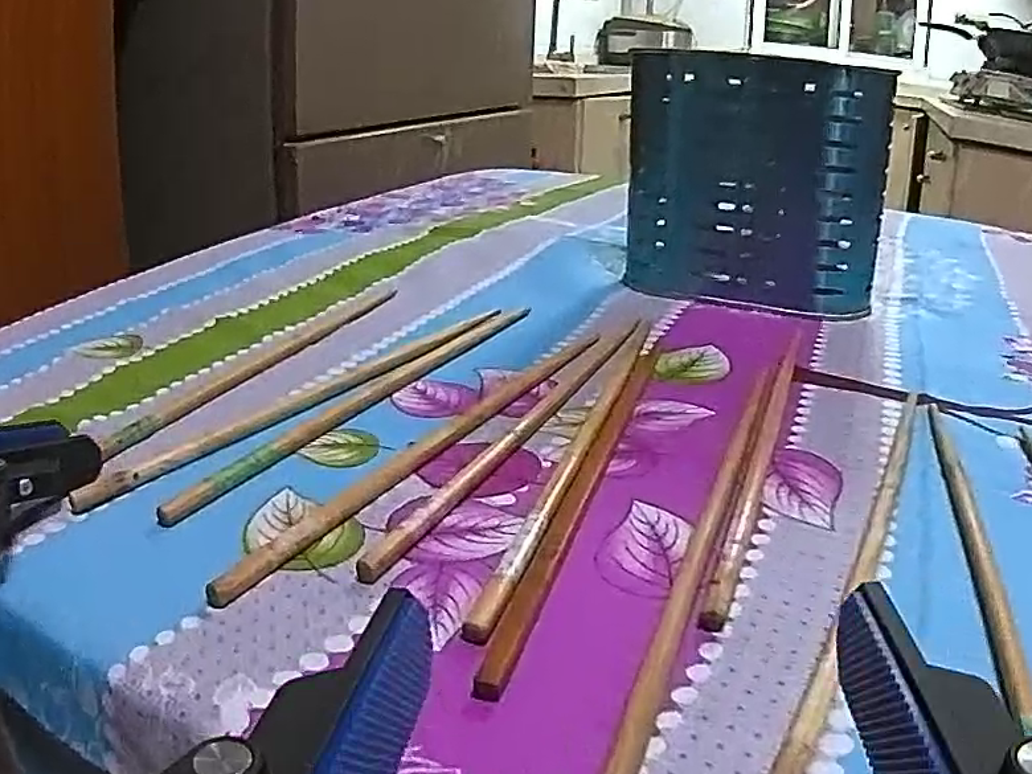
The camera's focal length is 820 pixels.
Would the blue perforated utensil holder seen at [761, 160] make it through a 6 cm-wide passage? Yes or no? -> no
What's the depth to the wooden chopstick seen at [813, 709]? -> From the lens, the wooden chopstick seen at [813, 709] is about 17.0 cm away.
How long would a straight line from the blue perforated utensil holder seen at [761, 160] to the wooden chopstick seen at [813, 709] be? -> The distance of the blue perforated utensil holder seen at [761, 160] from the wooden chopstick seen at [813, 709] is about 31.7 cm.
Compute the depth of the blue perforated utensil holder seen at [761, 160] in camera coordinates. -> Judging by eye, the blue perforated utensil holder seen at [761, 160] is 42.0 cm from the camera.
